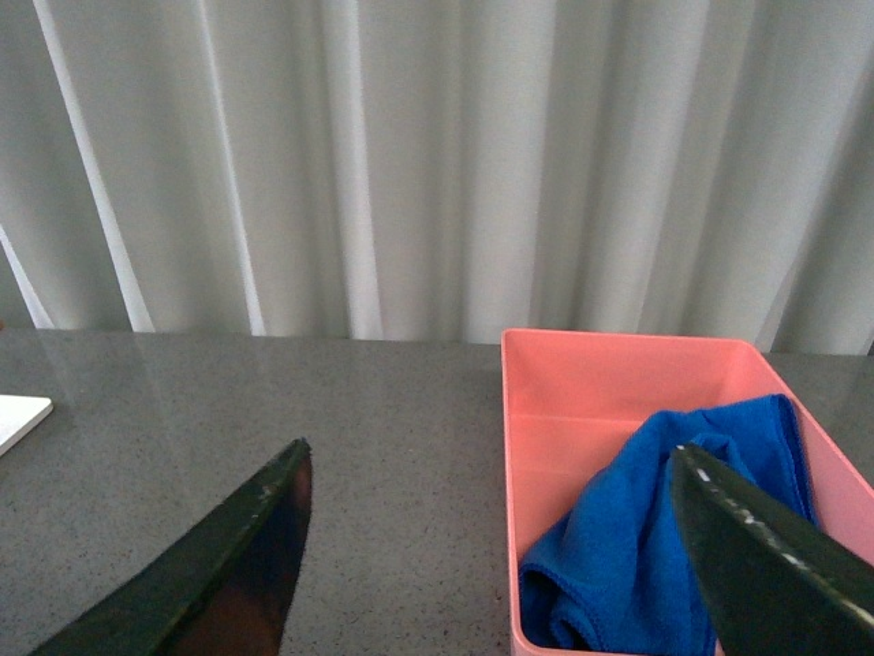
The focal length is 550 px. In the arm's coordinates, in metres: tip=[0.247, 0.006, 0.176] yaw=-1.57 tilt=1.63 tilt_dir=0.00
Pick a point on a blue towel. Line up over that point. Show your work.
Blue towel: at (608, 580)
Going straight down, the gripper lands: below the picture
Error right in the picture ≈ 0.098 m
Error up in the picture ≈ 0.163 m
Picture right, in the arm's axes = (cos(yaw), sin(yaw)) = (cos(-1.57), sin(-1.57)) = (0.001, -1.000)
Picture up, in the arm's axes = (-sin(yaw), cos(yaw)) = (1.000, 0.001)
Move = error right × picture right + error up × picture up = 0.098 × (0.001, -1.000) + 0.163 × (1.000, 0.001) = (0.163, -0.098) m
Target = tip + move = (0.247, 0.006) + (0.163, -0.098) = (0.410, -0.092) m
Length of the move = √(0.163² + (-0.098)²) = 0.190 m
Lined up before moving (within 0.02 m)? 0.190 ≥ 0.02, so no
